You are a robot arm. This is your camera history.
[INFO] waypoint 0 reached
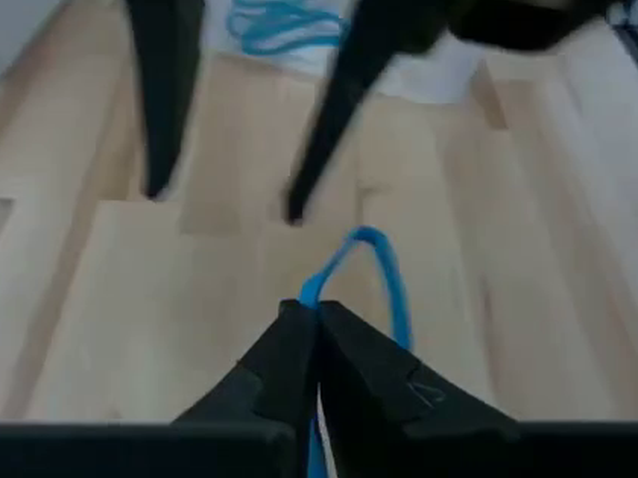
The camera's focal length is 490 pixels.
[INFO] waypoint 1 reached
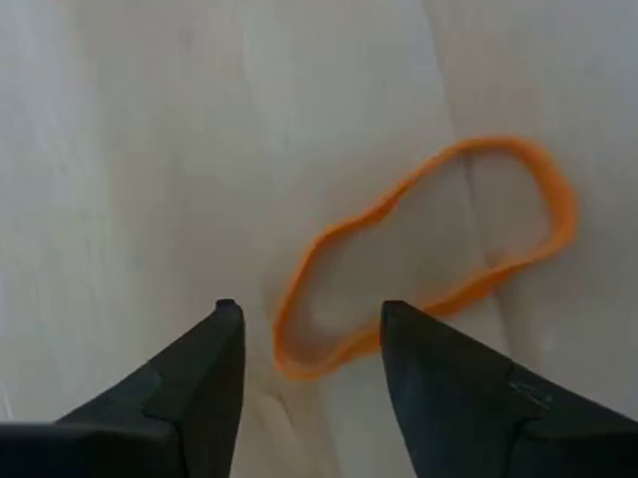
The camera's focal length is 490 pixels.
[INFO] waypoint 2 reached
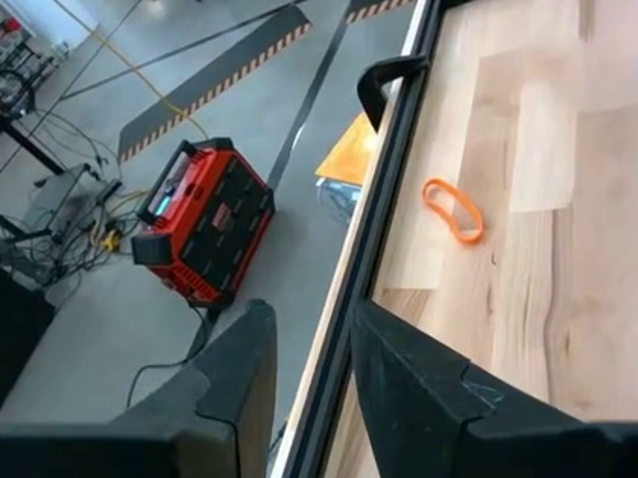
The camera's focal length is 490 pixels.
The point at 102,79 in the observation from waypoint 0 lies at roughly 29.9 cm from the camera.
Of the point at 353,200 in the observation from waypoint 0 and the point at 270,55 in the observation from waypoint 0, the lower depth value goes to the point at 353,200 in the observation from waypoint 0.
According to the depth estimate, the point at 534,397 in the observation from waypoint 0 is 19.7 cm from the camera.
